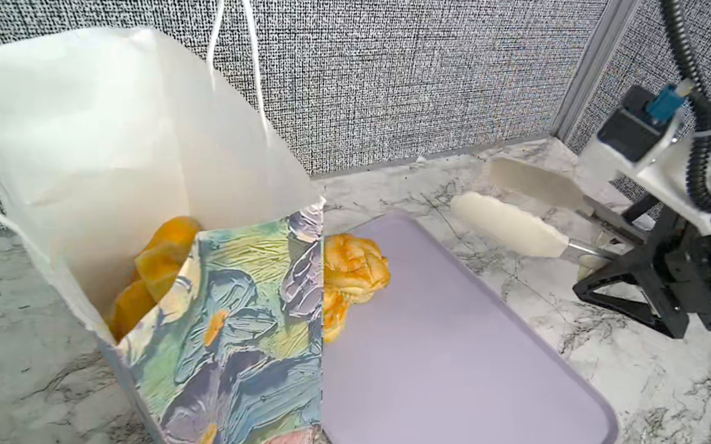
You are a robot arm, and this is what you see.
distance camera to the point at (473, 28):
67.1 cm
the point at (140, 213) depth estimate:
36.6 cm
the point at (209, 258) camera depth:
18.0 cm
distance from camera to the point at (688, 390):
44.5 cm
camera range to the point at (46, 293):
45.8 cm
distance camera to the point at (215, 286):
18.9 cm
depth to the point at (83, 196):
32.5 cm
